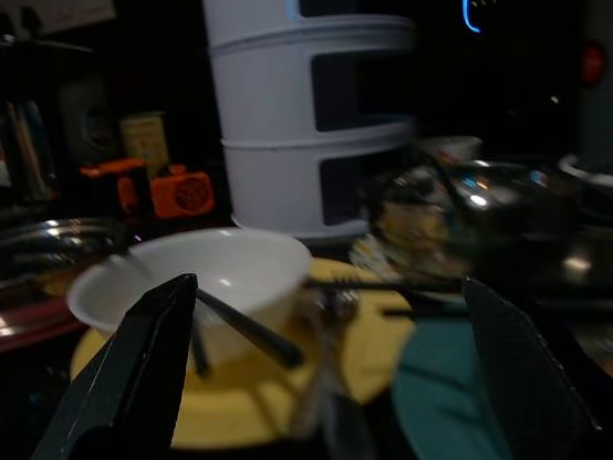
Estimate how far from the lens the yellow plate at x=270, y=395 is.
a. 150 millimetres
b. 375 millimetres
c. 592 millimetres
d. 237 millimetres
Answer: d. 237 millimetres
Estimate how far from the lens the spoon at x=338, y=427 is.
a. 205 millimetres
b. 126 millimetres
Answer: a. 205 millimetres
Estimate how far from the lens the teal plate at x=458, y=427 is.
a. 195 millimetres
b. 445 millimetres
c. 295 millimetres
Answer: a. 195 millimetres
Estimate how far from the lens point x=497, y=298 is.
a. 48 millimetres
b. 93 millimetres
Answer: b. 93 millimetres
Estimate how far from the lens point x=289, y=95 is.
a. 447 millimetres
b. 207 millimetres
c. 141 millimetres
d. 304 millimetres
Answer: a. 447 millimetres
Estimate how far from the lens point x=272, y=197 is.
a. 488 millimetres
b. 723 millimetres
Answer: a. 488 millimetres
